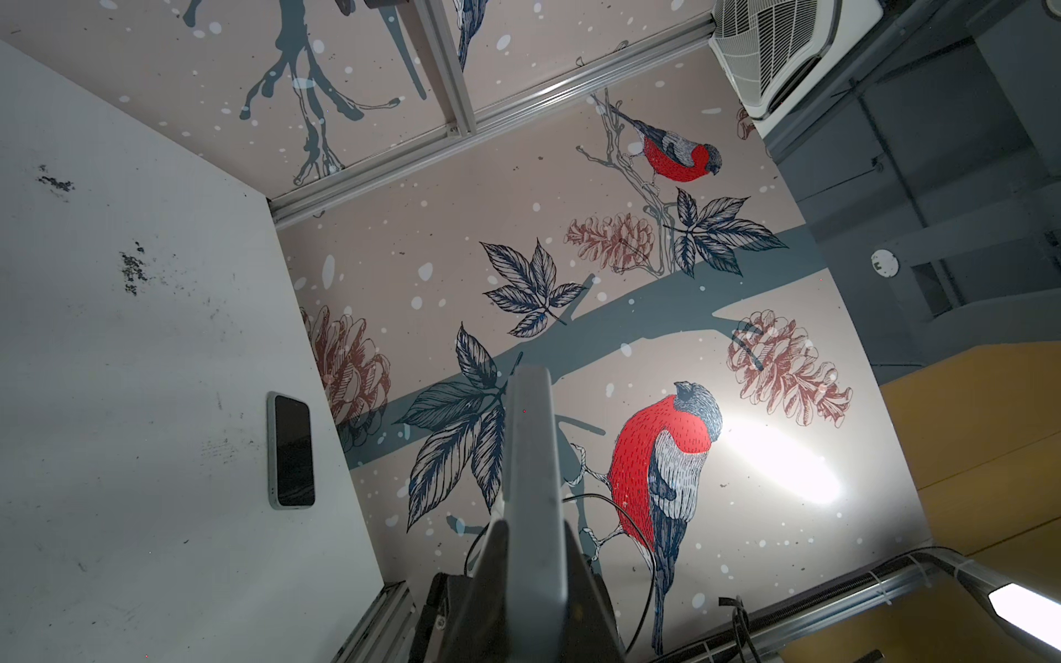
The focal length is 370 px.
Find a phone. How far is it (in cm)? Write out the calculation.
Position in the image: (293, 491)
Edges: (268, 451), (311, 449)
Span in the image = √((311 − 268)² + (451 − 449)²) = 43 px
Real span ≈ 6.2 cm
Distance = focal length × real span / span in the image = 370 × 6.2 / 43 = 53.3 cm
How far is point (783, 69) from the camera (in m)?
1.94
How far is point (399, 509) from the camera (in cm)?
71.3
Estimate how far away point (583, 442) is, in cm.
69.2
